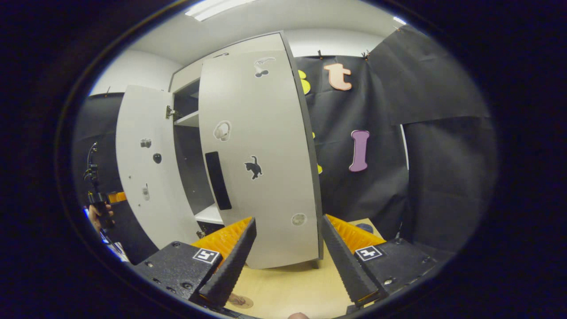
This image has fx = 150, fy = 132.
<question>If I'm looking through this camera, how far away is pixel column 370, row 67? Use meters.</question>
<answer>0.720 m.</answer>
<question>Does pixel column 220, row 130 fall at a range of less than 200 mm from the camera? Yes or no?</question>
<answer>No.</answer>
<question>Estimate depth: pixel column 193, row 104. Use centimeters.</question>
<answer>54.6 cm.</answer>
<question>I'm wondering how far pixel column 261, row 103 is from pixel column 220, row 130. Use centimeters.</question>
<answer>14.3 cm.</answer>
